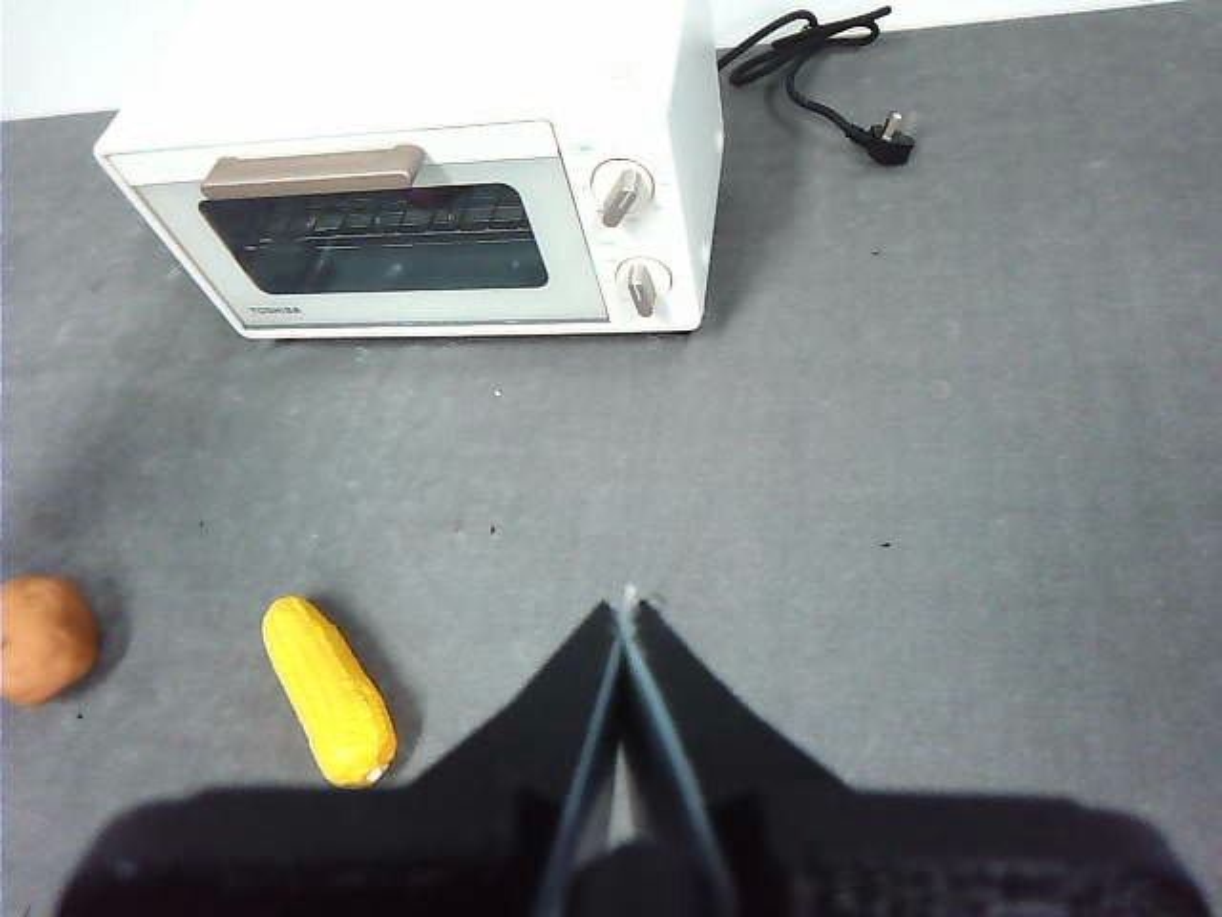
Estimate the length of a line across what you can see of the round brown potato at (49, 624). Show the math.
Physical size ≈ 7.5 cm
Endpoints: (49, 577), (49, 698)
Size in pixels = 698 − 577 = 121 px
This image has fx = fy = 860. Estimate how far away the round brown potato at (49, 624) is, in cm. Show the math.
Distance from the camera = focal length × physical size / size in pixels = 860 × 7.5 / 121 = 53.3 cm
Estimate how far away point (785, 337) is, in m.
0.613
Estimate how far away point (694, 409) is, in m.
0.590
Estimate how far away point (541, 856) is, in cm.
6.8
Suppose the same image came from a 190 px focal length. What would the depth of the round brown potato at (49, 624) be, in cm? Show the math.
Distance from the camera = focal length × physical size / size in pixels = 190 × 7.5 / 121 = 11.8 cm
